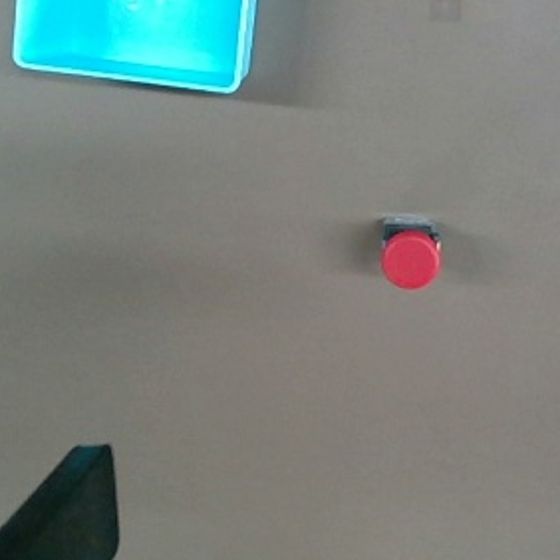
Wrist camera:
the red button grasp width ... 4 cm.
